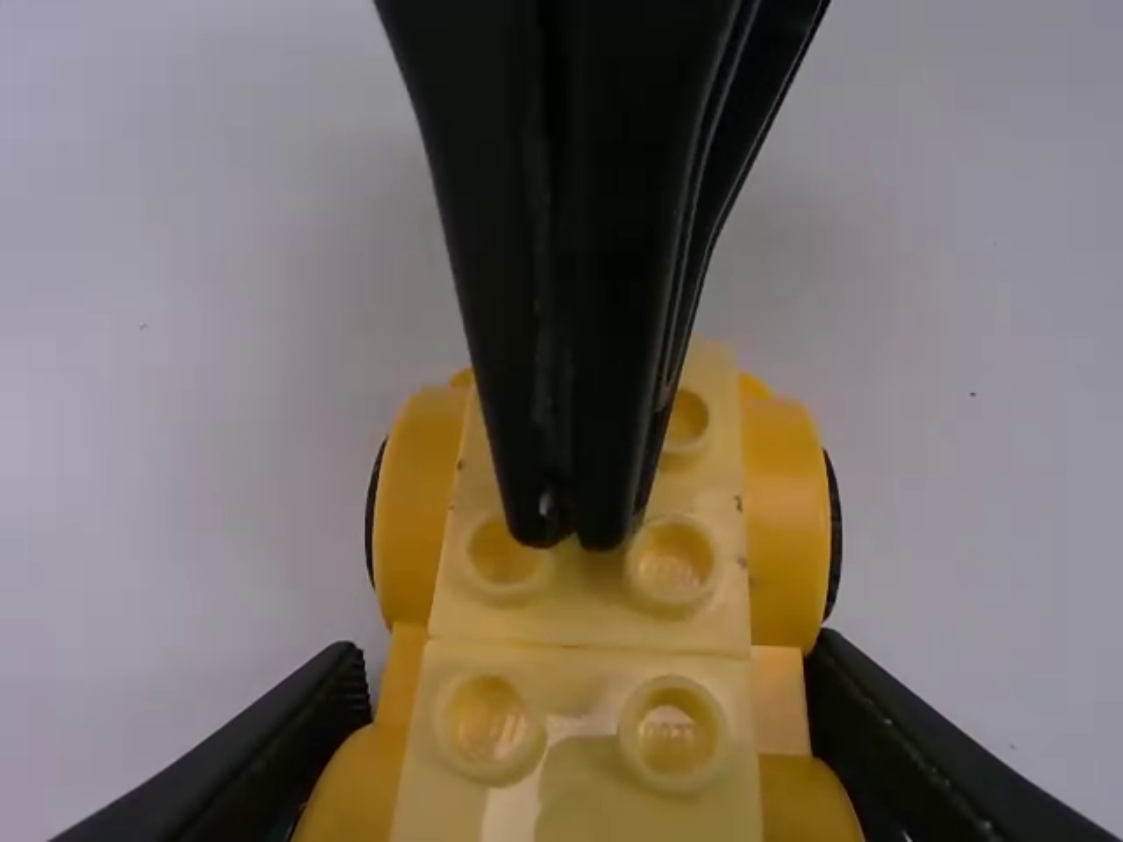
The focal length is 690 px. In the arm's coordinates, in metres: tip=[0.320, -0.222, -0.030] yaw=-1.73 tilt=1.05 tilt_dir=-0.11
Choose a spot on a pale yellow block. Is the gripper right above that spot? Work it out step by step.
Pale yellow block: at (516, 753)
Spot straight below the gripper: (580, 676)
Gap right in the picture ≈ -0.003 m
Gap up in the picture ≈ -0.015 m
Picture right, in the arm's axes = (cos(yaw), sin(yaw)) = (cos(-1.73), sin(-1.73)) = (-0.159, -0.987)
Picture up, in the arm's axes = (-sin(yaw), cos(yaw)) = (0.987, -0.159)
Move = gap right * picture right + gap up * picture up = -0.003 * (-0.159, -0.987) + (-0.015) * (0.987, -0.159) = (-0.014, 0.005) m
Goal = tip + move = (0.320, -0.222) + (-0.014, 0.005) = (0.306, -0.217) m
Length of the move = sqrt((-0.014)^2 + 0.005^2) = 0.015 m
Lined up (within 0.02 m)? 0.015 < 0.02, so yes
